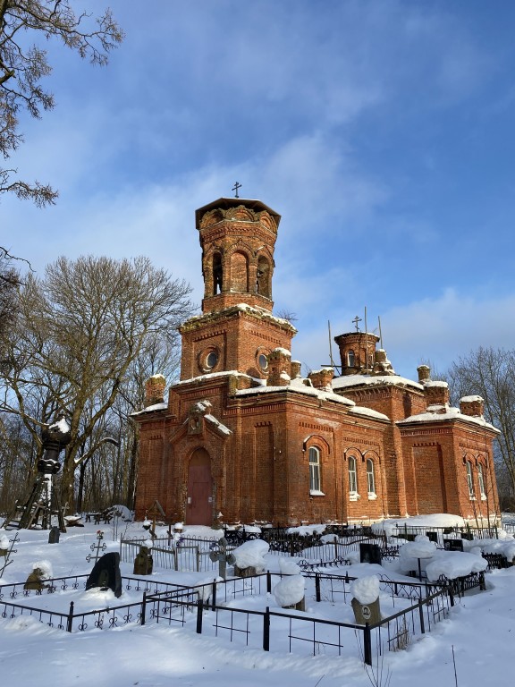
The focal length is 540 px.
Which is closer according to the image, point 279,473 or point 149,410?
point 279,473

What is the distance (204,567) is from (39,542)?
23.9 ft

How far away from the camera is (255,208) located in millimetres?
25969

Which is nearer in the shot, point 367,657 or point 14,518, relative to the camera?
point 367,657

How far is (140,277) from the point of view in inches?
1172

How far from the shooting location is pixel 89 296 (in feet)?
91.4

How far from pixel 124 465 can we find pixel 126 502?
4125 millimetres

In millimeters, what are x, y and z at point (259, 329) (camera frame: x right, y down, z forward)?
(100, -622, 24156)

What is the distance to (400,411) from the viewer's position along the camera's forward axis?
27938 mm

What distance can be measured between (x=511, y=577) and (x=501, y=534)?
997 cm

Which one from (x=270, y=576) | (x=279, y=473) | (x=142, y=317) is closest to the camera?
(x=270, y=576)

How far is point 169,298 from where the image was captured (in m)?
30.8

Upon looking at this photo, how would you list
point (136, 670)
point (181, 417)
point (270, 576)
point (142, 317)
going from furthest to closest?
point (142, 317)
point (181, 417)
point (270, 576)
point (136, 670)

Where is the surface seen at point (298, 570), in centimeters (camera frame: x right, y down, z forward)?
(87, 483, 1146)

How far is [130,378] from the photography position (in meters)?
36.3

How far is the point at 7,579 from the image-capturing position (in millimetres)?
12859

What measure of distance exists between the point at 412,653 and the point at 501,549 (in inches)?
349

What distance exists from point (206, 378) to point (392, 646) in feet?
54.0

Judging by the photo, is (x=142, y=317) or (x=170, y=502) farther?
(x=142, y=317)

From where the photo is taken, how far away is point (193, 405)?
74.5ft

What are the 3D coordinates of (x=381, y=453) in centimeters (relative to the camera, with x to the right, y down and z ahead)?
(603, 534, 2623)

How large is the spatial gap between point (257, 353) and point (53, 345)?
12.7 metres

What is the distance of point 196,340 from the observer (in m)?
25.1
